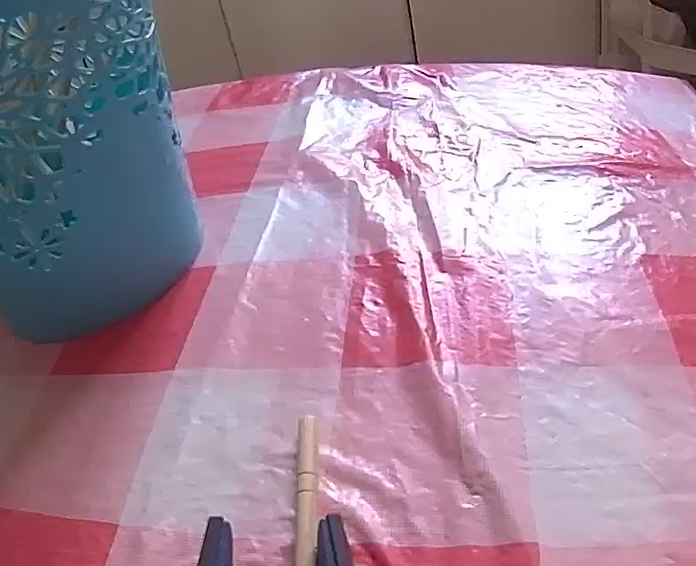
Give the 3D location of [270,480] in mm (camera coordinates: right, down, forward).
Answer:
(-20, 51, 136)

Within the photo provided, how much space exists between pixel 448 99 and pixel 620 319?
19.1 centimetres

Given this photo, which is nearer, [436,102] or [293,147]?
[293,147]

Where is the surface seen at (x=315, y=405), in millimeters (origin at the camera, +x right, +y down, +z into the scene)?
(-9, 35, 155)

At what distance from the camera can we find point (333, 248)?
212 millimetres

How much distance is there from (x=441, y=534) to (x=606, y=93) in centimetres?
29.9

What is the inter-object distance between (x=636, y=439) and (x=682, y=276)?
0.08 m

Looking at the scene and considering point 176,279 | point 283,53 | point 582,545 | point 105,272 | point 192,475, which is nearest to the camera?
point 582,545

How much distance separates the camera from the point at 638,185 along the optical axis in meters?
0.23

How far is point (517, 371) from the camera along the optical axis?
15.5cm

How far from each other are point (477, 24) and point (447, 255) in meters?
0.94

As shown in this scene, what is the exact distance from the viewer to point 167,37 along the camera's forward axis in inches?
42.52

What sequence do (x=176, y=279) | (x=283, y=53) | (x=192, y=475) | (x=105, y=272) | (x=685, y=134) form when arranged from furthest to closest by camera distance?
(x=283, y=53)
(x=685, y=134)
(x=176, y=279)
(x=105, y=272)
(x=192, y=475)

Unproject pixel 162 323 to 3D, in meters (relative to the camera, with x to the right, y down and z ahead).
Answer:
(-0.067, 0.013, 0.193)

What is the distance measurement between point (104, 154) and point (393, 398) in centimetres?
11.8

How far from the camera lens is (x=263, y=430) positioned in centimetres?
15.0

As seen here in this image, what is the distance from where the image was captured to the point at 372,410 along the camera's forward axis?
15.0 cm

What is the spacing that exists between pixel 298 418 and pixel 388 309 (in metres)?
0.05

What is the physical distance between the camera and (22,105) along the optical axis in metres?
0.14

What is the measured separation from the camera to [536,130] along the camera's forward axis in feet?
0.90

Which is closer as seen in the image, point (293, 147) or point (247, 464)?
point (247, 464)

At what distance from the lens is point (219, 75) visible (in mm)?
1132

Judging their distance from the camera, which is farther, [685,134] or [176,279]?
[685,134]
